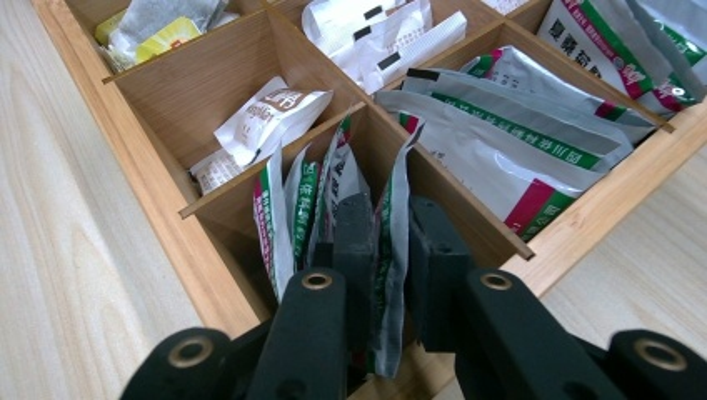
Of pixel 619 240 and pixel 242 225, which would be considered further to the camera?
pixel 619 240

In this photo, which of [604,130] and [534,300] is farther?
[604,130]

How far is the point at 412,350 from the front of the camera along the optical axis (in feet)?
0.245

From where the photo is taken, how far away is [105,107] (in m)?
0.128

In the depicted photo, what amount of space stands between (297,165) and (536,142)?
81 millimetres

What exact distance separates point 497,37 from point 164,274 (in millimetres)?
184

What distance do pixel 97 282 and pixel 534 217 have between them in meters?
0.196

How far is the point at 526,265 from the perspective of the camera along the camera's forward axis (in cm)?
9.7

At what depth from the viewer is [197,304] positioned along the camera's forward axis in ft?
0.312

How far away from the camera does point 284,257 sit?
0.091 m

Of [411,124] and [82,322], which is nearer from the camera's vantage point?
[411,124]

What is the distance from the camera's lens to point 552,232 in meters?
0.101

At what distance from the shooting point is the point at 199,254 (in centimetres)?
10.1

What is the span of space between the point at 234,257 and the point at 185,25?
108 mm

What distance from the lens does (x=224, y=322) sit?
0.093 m

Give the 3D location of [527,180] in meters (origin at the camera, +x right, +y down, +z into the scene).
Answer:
(0.057, -0.006, 0.117)

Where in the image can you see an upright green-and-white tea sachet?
[399,192]

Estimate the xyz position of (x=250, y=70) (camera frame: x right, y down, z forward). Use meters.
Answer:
(-0.048, -0.061, 0.171)
